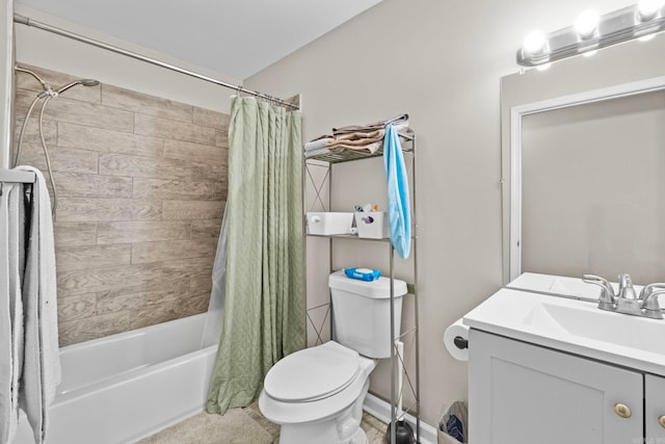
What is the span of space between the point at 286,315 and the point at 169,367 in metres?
0.75

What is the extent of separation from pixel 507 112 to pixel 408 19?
80 cm

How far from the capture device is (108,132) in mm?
2039

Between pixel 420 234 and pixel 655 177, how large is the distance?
0.90 meters

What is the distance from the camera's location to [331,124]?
206 cm

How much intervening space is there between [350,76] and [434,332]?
1606 millimetres

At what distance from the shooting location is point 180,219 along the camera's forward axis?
239 centimetres

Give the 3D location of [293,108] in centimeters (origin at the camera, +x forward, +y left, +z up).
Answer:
(229, 30, 86)

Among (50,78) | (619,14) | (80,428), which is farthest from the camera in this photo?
(50,78)

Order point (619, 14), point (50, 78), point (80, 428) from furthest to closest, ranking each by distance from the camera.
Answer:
1. point (50, 78)
2. point (80, 428)
3. point (619, 14)

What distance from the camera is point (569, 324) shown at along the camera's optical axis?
1.03 m

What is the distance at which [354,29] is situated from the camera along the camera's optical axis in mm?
1900

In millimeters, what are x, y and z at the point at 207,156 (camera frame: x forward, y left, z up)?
(2549, 1056, 552)

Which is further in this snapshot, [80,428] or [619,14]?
[80,428]

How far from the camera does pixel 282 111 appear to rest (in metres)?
2.12

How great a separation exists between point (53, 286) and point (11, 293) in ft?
0.71

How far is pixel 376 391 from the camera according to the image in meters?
1.86

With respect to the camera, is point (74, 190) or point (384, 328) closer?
point (384, 328)

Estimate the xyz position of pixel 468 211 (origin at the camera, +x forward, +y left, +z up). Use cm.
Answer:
(146, -66, 5)

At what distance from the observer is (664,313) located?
94 cm

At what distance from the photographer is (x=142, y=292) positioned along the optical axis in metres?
2.21

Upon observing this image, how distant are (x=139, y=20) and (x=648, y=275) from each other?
287 cm

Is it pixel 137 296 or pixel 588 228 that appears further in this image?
pixel 137 296
